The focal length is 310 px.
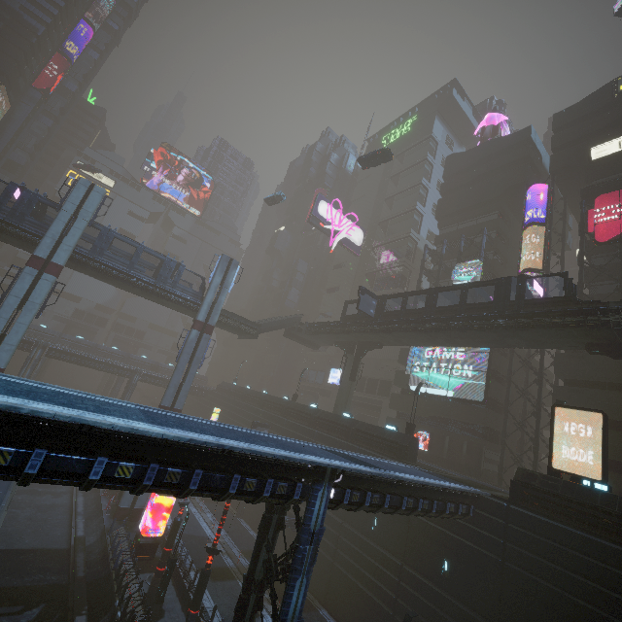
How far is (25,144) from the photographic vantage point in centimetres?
7256

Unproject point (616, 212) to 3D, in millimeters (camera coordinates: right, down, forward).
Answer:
(26966, -8703, 27438)

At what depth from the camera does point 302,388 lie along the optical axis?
205 feet

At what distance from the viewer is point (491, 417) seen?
3067cm

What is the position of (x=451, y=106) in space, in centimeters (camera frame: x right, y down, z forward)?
(2927, -4263, 6481)

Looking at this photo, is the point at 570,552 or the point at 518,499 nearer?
the point at 570,552

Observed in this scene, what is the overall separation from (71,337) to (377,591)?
2539 inches

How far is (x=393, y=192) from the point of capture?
214 feet

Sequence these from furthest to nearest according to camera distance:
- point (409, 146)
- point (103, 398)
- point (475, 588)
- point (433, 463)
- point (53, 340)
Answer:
point (409, 146) > point (53, 340) > point (433, 463) > point (475, 588) > point (103, 398)

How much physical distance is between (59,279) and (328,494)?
307 feet

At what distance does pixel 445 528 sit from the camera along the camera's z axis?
19.9m

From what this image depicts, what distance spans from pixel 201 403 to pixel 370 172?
212 ft

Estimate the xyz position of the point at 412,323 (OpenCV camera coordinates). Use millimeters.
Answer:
(9562, 1144, 29281)

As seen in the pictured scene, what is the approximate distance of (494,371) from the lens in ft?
108

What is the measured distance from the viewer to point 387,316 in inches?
1262

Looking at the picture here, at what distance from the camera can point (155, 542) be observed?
78.1ft

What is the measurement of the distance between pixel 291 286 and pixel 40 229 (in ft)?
176

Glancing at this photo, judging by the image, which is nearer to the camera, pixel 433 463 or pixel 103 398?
pixel 103 398

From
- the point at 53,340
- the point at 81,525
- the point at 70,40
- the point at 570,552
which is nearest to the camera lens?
the point at 570,552

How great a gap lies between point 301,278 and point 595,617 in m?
70.5

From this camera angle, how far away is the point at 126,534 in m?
26.1

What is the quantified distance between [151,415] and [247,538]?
93.2 ft
